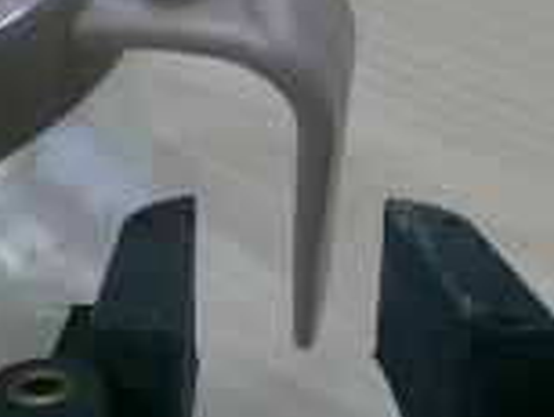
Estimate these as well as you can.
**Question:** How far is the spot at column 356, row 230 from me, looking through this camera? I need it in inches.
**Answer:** Close to 6.9 inches.

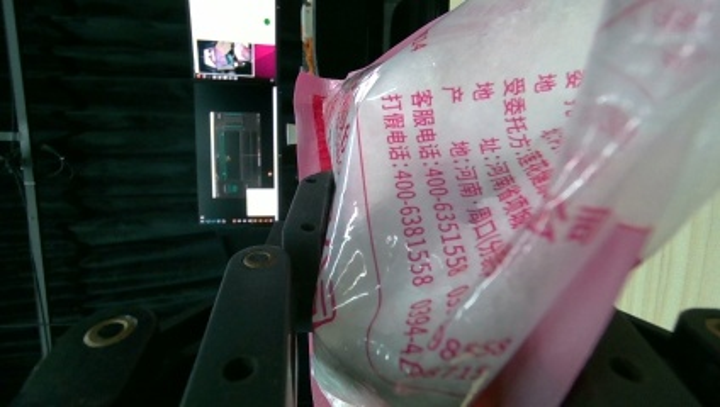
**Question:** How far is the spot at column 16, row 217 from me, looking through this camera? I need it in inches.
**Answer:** Close to 75.6 inches.

